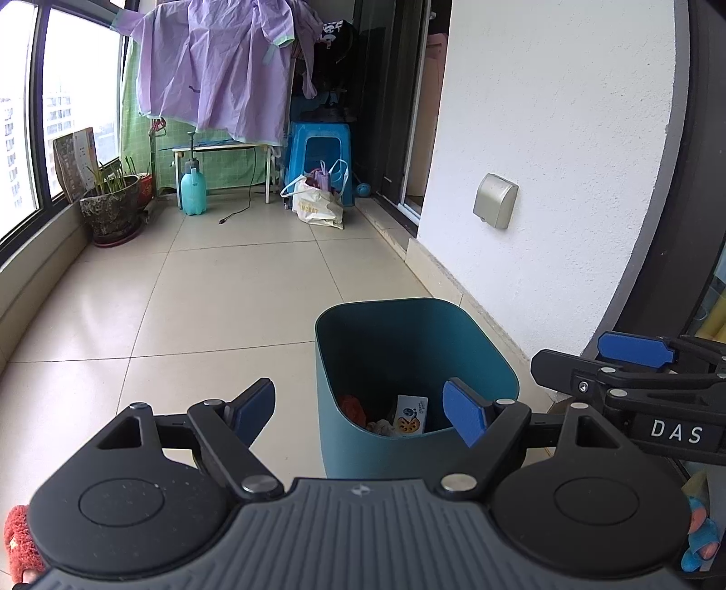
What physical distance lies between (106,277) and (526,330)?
131.5 centimetres

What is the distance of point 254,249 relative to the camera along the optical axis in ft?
3.971

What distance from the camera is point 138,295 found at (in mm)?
895

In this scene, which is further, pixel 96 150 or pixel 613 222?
pixel 96 150

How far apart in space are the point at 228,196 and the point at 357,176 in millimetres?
735

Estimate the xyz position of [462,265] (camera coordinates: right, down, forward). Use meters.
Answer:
(0.279, -0.100, 0.909)

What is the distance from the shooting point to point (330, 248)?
1.264 meters

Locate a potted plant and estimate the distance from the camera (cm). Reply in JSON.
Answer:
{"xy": [111, 207], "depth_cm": 106.6}

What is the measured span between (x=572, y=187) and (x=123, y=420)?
67.0 cm

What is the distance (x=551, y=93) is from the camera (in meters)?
0.488

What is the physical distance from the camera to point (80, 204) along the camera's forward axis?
1002 millimetres

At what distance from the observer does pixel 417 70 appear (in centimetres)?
121.8

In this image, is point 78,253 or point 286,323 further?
point 78,253

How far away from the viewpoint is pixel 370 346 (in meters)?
0.505

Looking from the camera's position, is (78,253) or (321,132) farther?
(321,132)

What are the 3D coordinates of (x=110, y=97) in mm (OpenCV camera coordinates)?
(-1496, -1210, 1315)

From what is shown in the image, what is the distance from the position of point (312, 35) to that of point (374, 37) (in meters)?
0.348

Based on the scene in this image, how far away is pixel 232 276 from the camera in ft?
3.396
